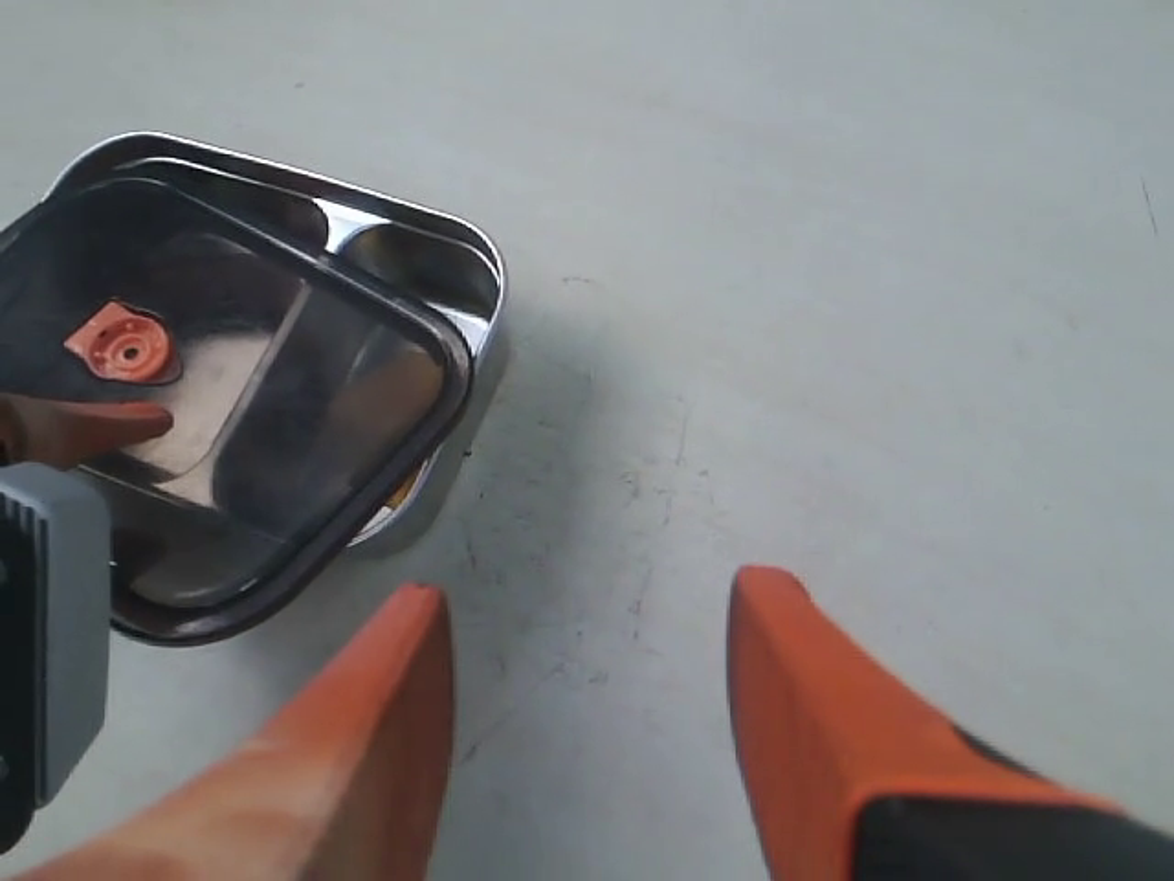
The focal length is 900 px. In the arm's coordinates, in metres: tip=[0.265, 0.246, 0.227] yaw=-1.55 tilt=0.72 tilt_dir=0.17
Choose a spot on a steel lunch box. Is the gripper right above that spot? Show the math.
Steel lunch box: at (439, 234)
Going straight down, the gripper lands at: (657, 712)
Offset right in the picture ≈ -0.088 m
Offset up in the picture ≈ 0.190 m
Picture right, in the arm's axes = (cos(yaw), sin(yaw)) = (cos(-1.55), sin(-1.55)) = (0.021, -1.000)
Picture up, in the arm's axes = (-sin(yaw), cos(yaw)) = (1.000, 0.021)
Move = offset right × picture right + offset up × picture up = -0.088 × (0.021, -1.000) + 0.190 × (1.000, 0.021) = (0.188, 0.092) m
Goal = tip + move = (0.265, 0.246) + (0.188, 0.092) = (0.453, 0.338) m
Distance to move = √(0.188² + 0.092²) = 0.209 m
Lined up (within 0.02 m)? 0.209 ≥ 0.02, so no
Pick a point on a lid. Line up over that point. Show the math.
Lid: at (274, 423)
Going straight down, the gripper lands at: (657, 712)
Offset right in the picture ≈ -0.138 m
Offset up in the picture ≈ 0.098 m
Picture right, in the arm's axes = (cos(yaw), sin(yaw)) = (cos(-1.55), sin(-1.55)) = (0.021, -1.000)
Picture up, in the arm's axes = (-sin(yaw), cos(yaw)) = (1.000, 0.021)
Move = offset right × picture right + offset up × picture up = -0.138 × (0.021, -1.000) + 0.098 × (1.000, 0.021) = (0.095, 0.140) m
Goal = tip + move = (0.265, 0.246) + (0.095, 0.140) = (0.360, 0.386) m
Distance to move = √(0.095² + 0.140²) = 0.169 m
Lined up before the move (within 0.02 m)? 0.169 ≥ 0.02, so no
